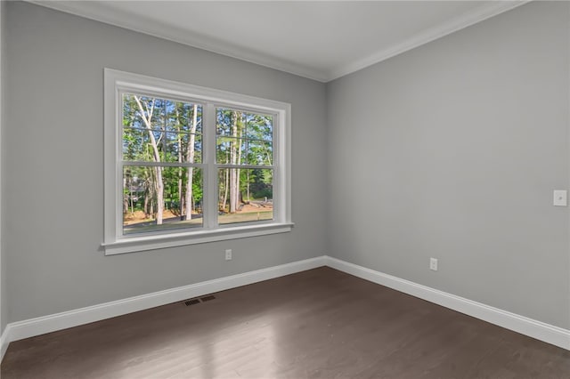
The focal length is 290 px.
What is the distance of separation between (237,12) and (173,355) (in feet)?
9.29

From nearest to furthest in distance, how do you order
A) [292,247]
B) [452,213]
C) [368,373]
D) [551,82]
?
[368,373], [551,82], [452,213], [292,247]

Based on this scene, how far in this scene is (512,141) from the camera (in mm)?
2408

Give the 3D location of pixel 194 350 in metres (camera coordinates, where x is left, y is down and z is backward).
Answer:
(0.66, 1.18, -2.12)

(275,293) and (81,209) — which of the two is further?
(275,293)

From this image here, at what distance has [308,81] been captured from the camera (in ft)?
13.1

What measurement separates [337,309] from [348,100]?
8.55 feet

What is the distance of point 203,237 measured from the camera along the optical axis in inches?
124

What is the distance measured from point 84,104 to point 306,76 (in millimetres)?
2626

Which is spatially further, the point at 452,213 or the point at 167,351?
the point at 452,213

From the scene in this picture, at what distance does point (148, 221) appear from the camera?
9.72 feet

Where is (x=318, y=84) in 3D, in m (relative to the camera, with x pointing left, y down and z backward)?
(-0.47, -1.49, -4.11)

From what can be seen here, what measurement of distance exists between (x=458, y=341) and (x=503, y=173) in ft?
4.68

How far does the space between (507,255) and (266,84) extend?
10.0 feet

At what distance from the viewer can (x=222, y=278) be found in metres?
3.28

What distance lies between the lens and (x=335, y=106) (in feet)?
13.4

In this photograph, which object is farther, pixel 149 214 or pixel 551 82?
pixel 149 214

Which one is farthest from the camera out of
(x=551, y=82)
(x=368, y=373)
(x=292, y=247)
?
(x=292, y=247)

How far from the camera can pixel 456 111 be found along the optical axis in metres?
2.76

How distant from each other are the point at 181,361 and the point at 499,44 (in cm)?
354

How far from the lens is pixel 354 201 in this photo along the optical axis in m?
3.83

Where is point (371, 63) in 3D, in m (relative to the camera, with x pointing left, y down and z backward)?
(-1.06, -1.53, -3.52)

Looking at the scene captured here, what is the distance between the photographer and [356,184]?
380 cm
